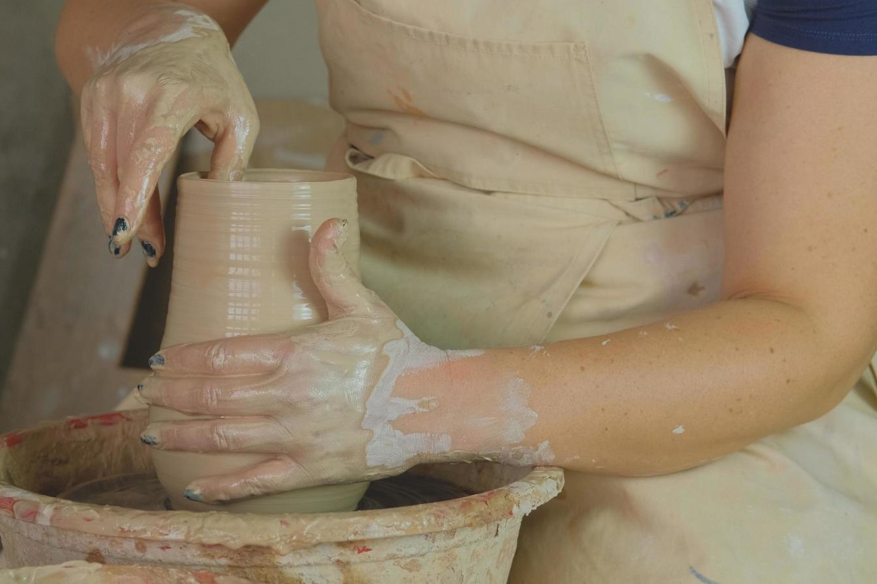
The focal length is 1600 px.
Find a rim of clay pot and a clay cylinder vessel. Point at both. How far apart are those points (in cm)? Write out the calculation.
Rim of clay pot: at (229, 525), depth ≈ 88.5 cm
Clay cylinder vessel: at (250, 298), depth ≈ 101.1 cm
Difference in the image plane ≈ 12.4 cm
Depth difference = 101.1 - 88.5 = 12.6 cm
Total distance = sqrt(difference in the image plane^2 + depth difference^2) = sqrt(12.4^2 + 12.6^2) = 17.7 cm
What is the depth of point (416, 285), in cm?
119.4
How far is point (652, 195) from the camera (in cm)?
114.3
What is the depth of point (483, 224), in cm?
115.8
